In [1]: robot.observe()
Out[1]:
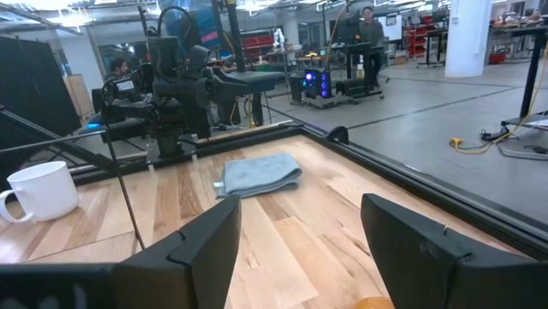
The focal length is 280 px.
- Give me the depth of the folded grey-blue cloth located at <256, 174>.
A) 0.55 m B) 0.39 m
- A
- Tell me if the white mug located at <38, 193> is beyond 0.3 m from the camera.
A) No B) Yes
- B
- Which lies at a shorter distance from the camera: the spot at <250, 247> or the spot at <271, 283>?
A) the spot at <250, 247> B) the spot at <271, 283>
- B
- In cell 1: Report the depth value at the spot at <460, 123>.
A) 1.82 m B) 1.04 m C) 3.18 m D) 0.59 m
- C
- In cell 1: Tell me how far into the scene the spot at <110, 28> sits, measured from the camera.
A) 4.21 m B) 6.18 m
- A
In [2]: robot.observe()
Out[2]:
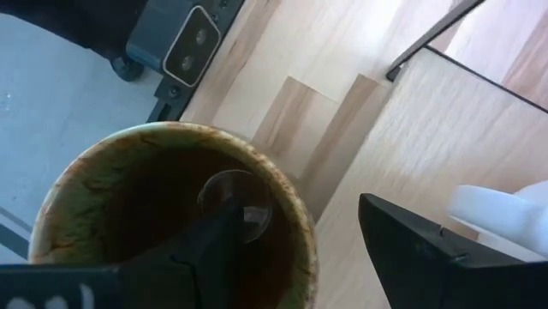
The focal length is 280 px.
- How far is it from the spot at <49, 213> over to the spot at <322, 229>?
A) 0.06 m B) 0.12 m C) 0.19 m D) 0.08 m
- B
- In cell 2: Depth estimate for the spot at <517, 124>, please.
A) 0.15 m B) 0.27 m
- A
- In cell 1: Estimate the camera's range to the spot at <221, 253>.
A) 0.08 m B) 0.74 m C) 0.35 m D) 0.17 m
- A
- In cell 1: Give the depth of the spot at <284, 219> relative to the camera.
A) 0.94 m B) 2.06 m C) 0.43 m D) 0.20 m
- C
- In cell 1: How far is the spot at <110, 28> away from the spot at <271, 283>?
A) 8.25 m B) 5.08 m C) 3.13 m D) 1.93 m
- B
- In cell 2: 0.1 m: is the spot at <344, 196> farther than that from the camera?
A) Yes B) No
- A
